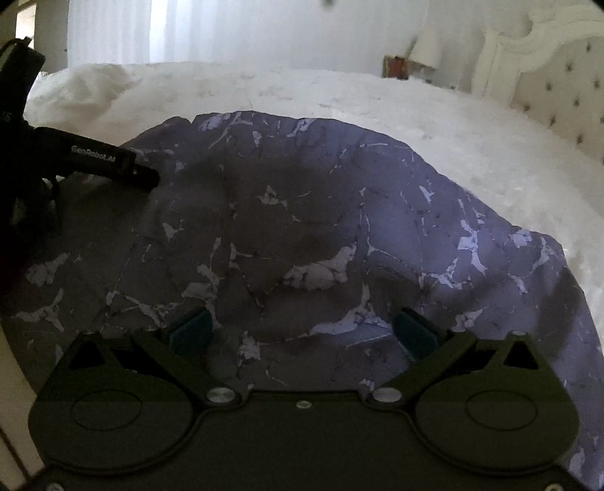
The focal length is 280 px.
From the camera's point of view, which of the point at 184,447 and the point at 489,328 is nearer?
the point at 184,447

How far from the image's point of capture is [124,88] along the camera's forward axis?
38.3 cm

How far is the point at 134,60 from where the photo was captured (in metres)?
0.93

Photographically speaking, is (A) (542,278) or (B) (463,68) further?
(B) (463,68)

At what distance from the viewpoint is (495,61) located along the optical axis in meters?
0.93

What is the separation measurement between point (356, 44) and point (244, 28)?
0.66 metres

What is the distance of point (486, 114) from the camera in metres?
0.81

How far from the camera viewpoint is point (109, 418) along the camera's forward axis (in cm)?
4.1

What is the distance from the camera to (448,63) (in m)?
1.23

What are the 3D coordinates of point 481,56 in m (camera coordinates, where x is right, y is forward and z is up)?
(0.928, 0.994, 1.058)

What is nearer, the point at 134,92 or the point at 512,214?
the point at 512,214

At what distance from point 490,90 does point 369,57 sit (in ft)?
2.44

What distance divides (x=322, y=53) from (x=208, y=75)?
3.583 feet

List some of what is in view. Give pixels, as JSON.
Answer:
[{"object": "garment", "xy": [302, 211]}]

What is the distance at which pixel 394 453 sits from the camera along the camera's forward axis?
4.1 cm

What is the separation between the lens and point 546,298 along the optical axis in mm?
155

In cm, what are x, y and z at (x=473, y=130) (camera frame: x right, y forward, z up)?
(43.3, 58.8, 32.6)

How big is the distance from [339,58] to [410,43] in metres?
0.54
